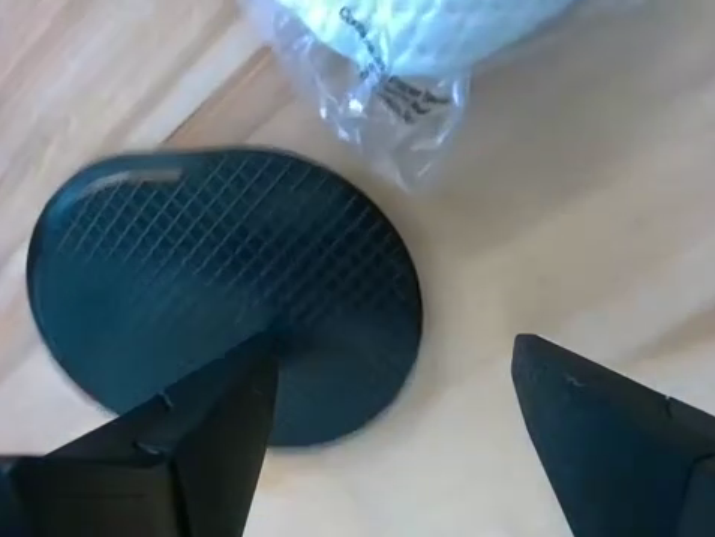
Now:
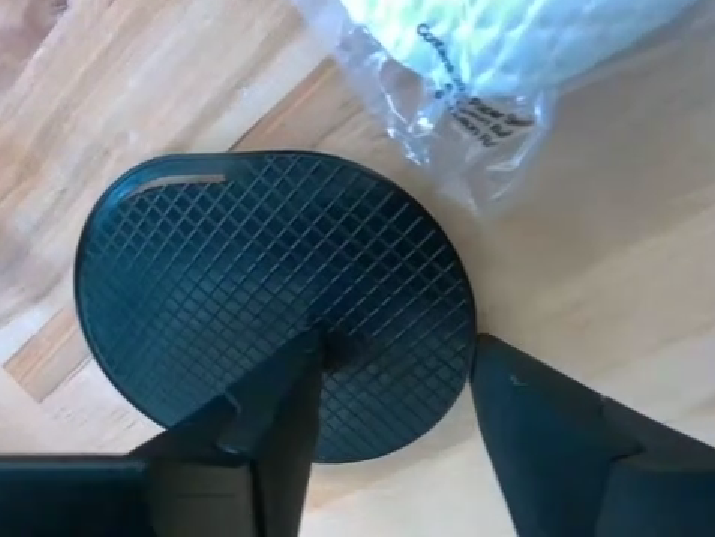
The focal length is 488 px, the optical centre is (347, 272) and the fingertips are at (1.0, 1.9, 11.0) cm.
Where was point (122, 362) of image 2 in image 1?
[74, 355]
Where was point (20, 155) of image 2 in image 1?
out of view
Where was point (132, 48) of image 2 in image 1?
[72, 32]
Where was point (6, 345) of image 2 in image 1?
out of view
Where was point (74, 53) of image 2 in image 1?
[11, 36]
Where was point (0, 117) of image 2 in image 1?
out of view
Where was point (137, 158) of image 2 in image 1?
[79, 143]
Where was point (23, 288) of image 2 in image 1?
out of view
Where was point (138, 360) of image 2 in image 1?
[92, 354]
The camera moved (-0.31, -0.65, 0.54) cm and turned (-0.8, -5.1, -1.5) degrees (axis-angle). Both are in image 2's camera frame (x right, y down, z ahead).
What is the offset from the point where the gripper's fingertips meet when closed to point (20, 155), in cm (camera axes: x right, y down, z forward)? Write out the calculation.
Match in image 1: out of view, so can't triangulate
Depth ≈ 10.7 cm
Right of the camera = (x - centre x) × depth / focal length = (20 - 347) × 10.7 / 488 = -7.2 cm
Down from the camera = (y - centre y) × depth / focal length = (155 - 272) × 10.7 / 488 = -2.6 cm
Offset = (right, down, depth) - fingertips = (-7.2, -2.6, 10.7) - (1.0, 1.9, 11.0) = (-8.2, -4.5, -0.3) cm
If I closed now, would that point be between the fingertips? no
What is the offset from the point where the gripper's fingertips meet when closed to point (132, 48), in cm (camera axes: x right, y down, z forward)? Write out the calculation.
Match in image 1: (72, 32)
Lens distortion: small
Without the rotation = (72, 32) rotated by (0.8, 5.1, 1.5) degrees = (131, 28)
Shift in y = 28 - 48 = -20 px
Pixels from centre = 28 - 272 = -244 px
Depth = (focal length × move down - pixels from centre × move ahead) / shift = (488 × (-0.65) - (-244) × 0.54) / (-20) = (-317.2 - (-131.76)) / (-20) = -185.44 / (-20) = 9.3 cm
Right of the camera = (x - centre x) × depth / focal length = (132 - 347) × 9.3 / 488 = -4.1 cm
Down from the camera = (y - centre y) × depth / focal length = (48 - 272) × 9.3 / 488 = -4.3 cm
Offset = (right, down, depth) - fingertips = (-4.1, -4.3, 9.3) - (1.0, 1.9, 11.0) = (-5.1, -6.2, -1.7) cm
If I closed now, would that point be between the fingertips? no
